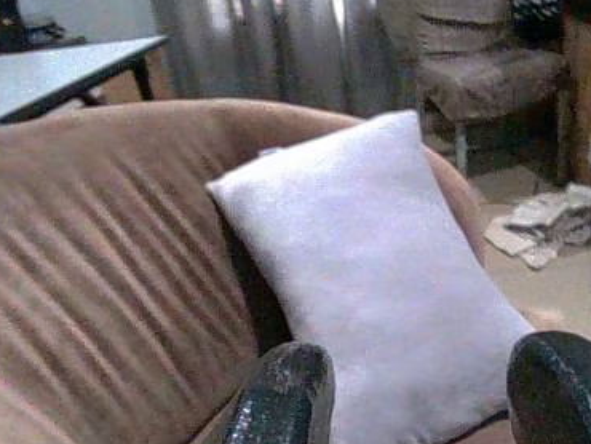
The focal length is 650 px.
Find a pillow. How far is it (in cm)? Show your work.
Location: (350, 230)
Opposite edges: (319, 137), (445, 442)
Size in the image = √((445 - 319)² + (442 - 137)²) = 330 px
Actual size ≈ 38.1 cm
Depth = focal length × actual size / size in the image = 650 × 38.1 / 330 = 75.0 cm
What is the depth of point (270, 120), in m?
0.87
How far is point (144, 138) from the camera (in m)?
0.79
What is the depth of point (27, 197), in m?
0.66
